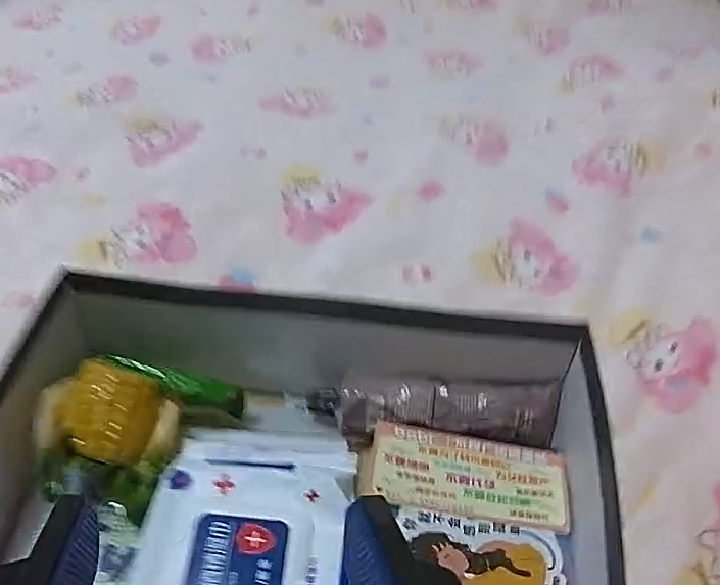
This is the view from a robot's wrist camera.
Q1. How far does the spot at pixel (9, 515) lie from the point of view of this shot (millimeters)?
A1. Approx. 274 millimeters

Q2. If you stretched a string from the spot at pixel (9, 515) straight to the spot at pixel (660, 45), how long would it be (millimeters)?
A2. Approx. 861 millimeters

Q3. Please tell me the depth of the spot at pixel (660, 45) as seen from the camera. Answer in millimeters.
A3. Approx. 722 millimeters

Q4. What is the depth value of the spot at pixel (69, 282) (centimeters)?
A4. Approx. 32.7 centimeters

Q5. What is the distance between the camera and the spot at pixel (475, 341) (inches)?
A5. Approx. 12.8 inches

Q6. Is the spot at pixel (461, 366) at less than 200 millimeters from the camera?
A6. No

